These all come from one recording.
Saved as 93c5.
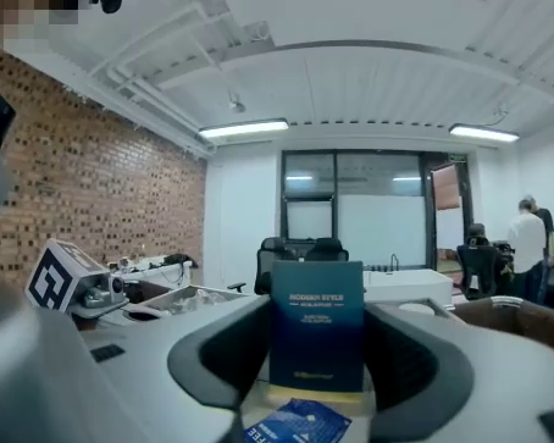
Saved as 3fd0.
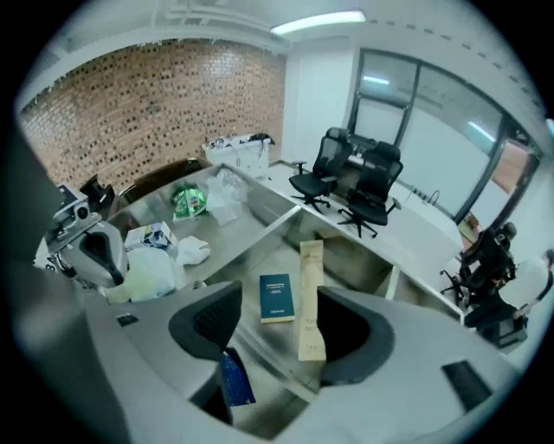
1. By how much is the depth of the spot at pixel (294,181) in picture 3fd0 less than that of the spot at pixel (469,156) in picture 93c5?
0.33 m.
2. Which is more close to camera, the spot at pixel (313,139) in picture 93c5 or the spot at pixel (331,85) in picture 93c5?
The spot at pixel (331,85) in picture 93c5.
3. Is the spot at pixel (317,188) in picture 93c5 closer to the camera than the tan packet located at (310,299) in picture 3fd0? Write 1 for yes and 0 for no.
0
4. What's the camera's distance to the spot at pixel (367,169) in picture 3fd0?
Approx. 1.38 m.
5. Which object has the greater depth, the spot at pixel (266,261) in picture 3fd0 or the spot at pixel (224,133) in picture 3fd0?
The spot at pixel (224,133) in picture 3fd0.
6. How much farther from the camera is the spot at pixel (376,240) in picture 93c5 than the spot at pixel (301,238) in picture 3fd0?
2.41 m.
